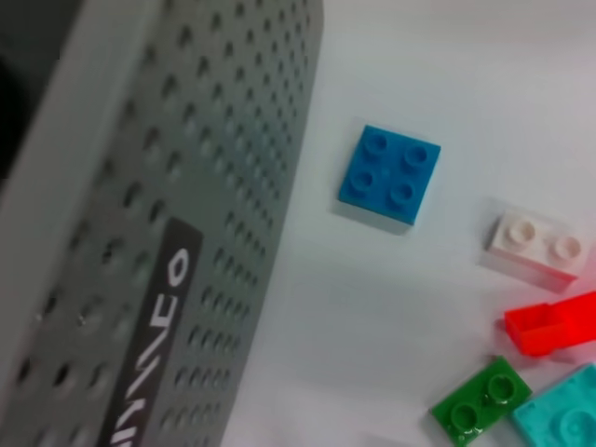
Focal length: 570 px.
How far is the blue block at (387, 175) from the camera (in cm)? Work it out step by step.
Physical size ≈ 3.2 cm
Opposite edges: (375, 211), (402, 135)
Size in pixels = √((402 − 375)² + (211 − 135)²) = 81 px
Distance = focal length × physical size ÷ size in pixels = 570 × 3.2 ÷ 81 = 22.5 cm
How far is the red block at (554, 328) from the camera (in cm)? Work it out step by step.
Physical size ≈ 1.5 cm
Opposite edges: (549, 304), (559, 347)
Size in pixels = √((559 − 549)² + (347 − 304)²) = 44 px
Distance = focal length × physical size ÷ size in pixels = 570 × 1.5 ÷ 44 = 19.4 cm
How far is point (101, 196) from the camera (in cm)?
8.7
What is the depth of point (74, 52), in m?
0.078
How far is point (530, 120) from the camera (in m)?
0.225
